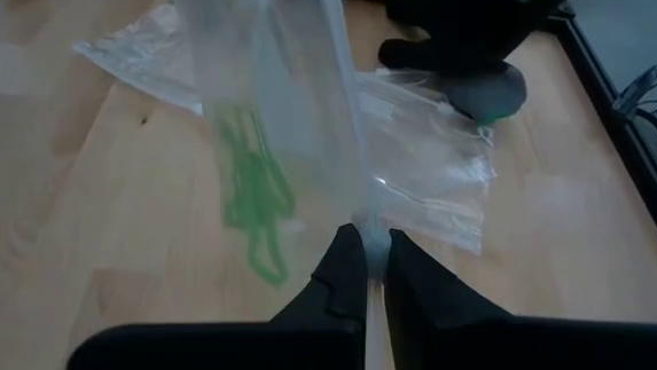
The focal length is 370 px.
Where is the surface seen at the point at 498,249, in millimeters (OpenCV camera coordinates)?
(141, 53, 308)

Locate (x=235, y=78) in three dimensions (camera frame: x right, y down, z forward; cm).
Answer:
(-8.0, -9.3, 32.4)

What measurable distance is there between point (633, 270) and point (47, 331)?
1.459ft

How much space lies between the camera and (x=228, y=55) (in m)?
0.34

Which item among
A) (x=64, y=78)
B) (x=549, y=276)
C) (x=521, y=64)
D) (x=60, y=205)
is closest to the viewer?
(x=60, y=205)

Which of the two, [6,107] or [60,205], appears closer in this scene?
[60,205]

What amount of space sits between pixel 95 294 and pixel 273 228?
12.2cm

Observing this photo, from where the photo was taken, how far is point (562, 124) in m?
0.41

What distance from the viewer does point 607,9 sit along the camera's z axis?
2.12 m

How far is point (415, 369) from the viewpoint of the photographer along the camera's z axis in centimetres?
6.8

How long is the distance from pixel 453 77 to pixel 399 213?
167 mm

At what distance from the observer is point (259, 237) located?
10.92 inches

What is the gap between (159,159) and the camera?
302 mm

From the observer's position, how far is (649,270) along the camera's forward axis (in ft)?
1.05

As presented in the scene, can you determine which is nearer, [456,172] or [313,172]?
[313,172]

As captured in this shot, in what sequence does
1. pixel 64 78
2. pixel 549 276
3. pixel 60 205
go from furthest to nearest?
pixel 64 78, pixel 549 276, pixel 60 205

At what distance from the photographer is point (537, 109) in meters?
0.41

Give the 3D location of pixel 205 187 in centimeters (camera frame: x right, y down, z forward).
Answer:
(-9.6, 0.2, 29.5)

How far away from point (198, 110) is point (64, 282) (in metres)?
0.17

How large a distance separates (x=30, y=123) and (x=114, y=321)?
184 millimetres

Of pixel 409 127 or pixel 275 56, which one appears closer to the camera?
pixel 275 56

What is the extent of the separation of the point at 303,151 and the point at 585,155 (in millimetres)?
307

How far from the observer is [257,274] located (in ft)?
0.87
